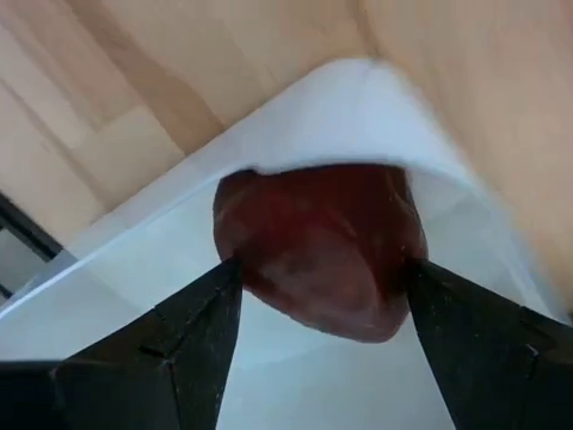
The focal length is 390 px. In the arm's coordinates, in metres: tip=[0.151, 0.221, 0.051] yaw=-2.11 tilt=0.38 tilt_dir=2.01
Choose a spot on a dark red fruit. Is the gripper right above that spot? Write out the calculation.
Dark red fruit: at (324, 244)
Going straight down, the gripper lands at: (335, 280)
Offset right in the picture ≈ -0.003 m
Offset up in the picture ≈ 0.015 m
Picture right, in the arm's axes = (cos(yaw), sin(yaw)) = (cos(-2.11), sin(-2.11)) = (-0.513, -0.858)
Picture up, in the arm's axes = (-sin(yaw), cos(yaw)) = (0.858, -0.513)
Move = offset right × picture right + offset up × picture up = -0.003 × (-0.513, -0.858) + 0.015 × (0.858, -0.513) = (0.014, -0.005) m
New position = tip + move = (0.151, 0.221) + (0.014, -0.005) = (0.165, 0.216) m
Distance to move = √(0.014² + (-0.005)²) = 0.015 m
Lined up (within 0.02 m)? 0.015 < 0.02, so yes
